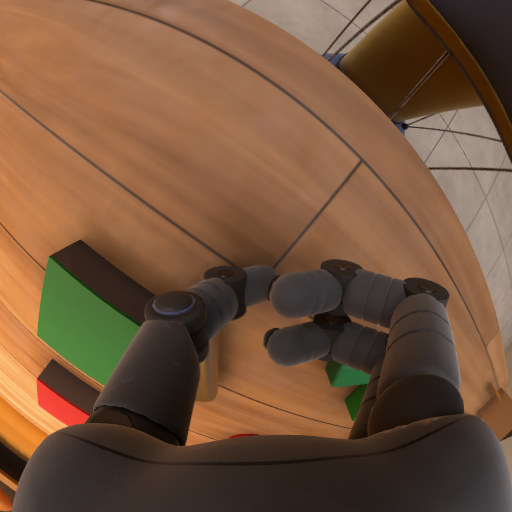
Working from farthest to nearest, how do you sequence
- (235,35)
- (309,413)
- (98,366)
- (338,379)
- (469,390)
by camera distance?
(469,390), (309,413), (338,379), (98,366), (235,35)

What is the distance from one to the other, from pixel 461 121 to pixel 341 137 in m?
1.546

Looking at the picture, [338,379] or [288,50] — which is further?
[338,379]

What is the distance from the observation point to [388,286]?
89 millimetres

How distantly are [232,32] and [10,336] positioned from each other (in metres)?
0.411

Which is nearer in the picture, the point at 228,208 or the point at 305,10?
the point at 228,208

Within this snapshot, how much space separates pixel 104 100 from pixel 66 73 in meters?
0.055

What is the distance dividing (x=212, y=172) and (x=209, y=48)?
8.6 centimetres

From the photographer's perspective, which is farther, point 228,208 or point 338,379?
point 338,379

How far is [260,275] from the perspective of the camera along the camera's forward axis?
13.7cm

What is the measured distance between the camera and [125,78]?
0.109 metres

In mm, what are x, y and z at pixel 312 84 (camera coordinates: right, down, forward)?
(36, -108, 119)

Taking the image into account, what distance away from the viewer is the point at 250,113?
0.125 meters

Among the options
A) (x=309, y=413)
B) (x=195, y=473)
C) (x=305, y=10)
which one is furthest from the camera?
(x=305, y=10)

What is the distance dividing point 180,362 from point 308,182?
4.85 inches

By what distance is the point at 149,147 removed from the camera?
128 millimetres

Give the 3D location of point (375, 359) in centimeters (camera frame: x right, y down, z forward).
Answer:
(5.6, 4.9, 9.4)

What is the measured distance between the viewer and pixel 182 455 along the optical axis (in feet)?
0.087

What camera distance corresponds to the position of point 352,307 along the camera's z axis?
96 mm

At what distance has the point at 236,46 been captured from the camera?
10.8 centimetres

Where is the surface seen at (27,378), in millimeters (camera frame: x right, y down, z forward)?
(-360, 193, 209)

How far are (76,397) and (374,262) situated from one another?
331 mm

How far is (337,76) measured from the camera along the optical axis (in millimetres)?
116
